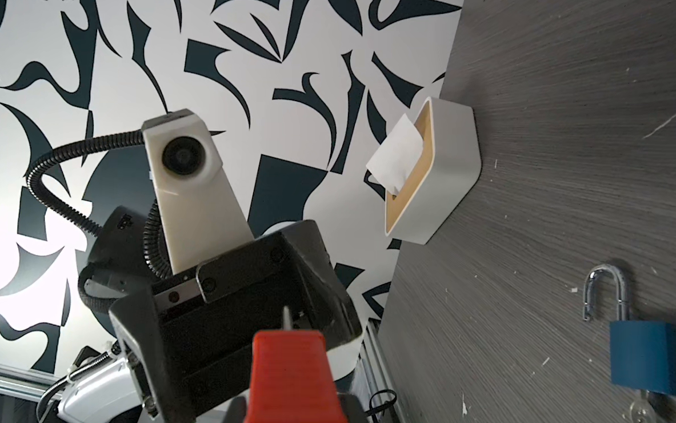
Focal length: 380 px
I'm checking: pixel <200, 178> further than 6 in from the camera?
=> Yes
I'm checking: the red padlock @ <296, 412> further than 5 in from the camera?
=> No
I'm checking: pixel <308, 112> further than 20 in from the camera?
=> Yes
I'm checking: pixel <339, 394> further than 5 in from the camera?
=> No
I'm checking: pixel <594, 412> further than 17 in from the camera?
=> No
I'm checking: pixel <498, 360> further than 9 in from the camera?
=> Yes
